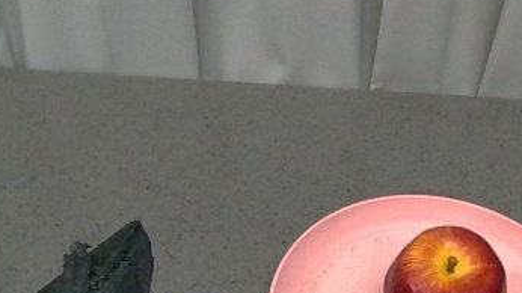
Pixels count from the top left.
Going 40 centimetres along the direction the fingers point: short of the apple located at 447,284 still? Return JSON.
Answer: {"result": false}
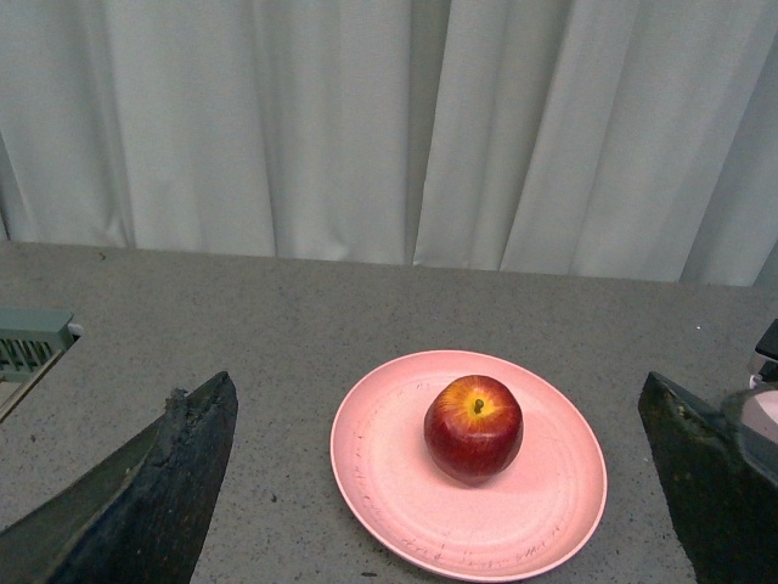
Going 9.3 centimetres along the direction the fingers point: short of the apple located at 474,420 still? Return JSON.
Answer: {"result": true}
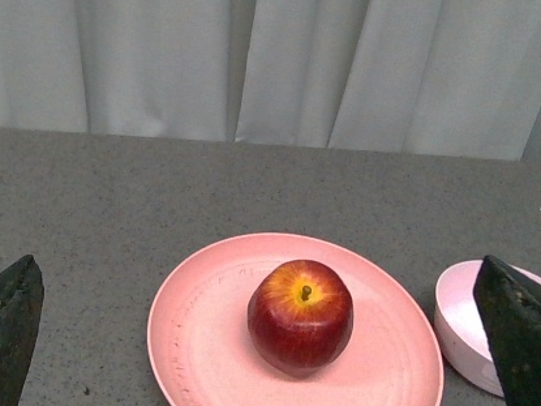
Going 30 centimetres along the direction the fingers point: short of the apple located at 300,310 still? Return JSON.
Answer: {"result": false}
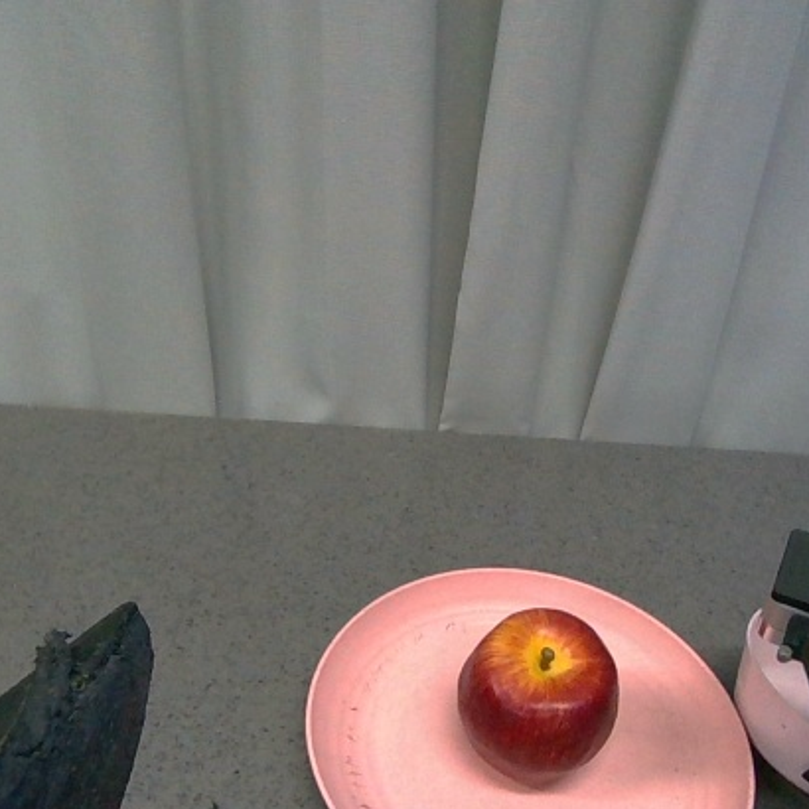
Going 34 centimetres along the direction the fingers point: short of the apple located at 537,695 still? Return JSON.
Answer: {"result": false}
